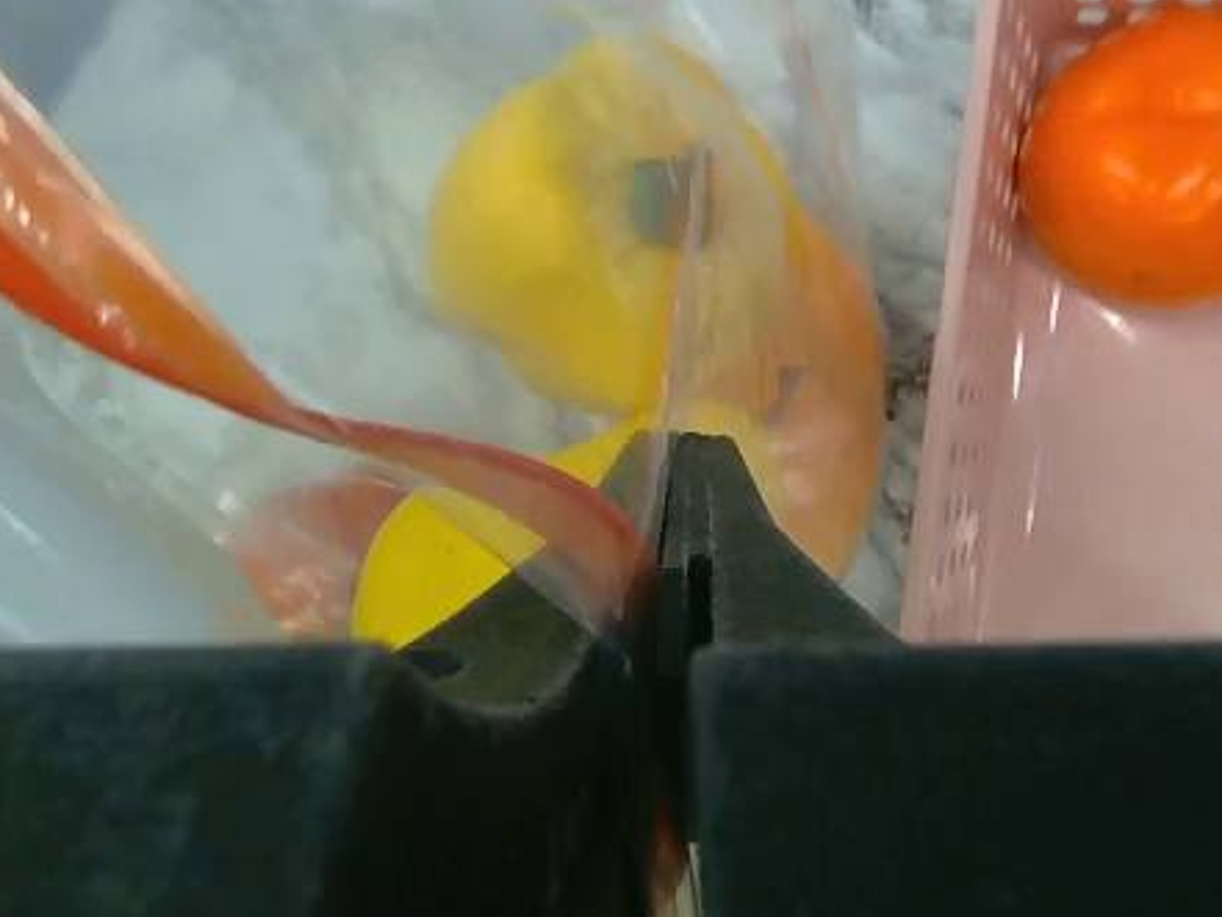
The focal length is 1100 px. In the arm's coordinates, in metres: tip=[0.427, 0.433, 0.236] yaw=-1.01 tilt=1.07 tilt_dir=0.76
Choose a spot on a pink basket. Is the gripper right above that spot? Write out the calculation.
Pink basket: at (1195, 475)
Spot straight below the gripper: (925, 470)
Offset right in the image ≈ 0.081 m
Offset up in the image ≈ -0.003 m
Image right, in the arm's axes = (cos(yaw), sin(yaw)) = (cos(-1.01), sin(-1.01)) = (0.532, -0.847)
Image up, in the arm's axes = (-sin(yaw), cos(yaw)) = (0.847, 0.532)
Move = offset right * image right + offset up * image up = 0.081 * (0.532, -0.847) + (-0.003) * (0.847, 0.532) = (0.041, -0.070) m
Target = tip + move = (0.427, 0.433) + (0.041, -0.070) = (0.468, 0.363) m
Length of the move = sqrt(0.041^2 + (-0.070)^2) = 0.081 m
Lined up (within 0.02 m)? 0.081 >= 0.02, so no
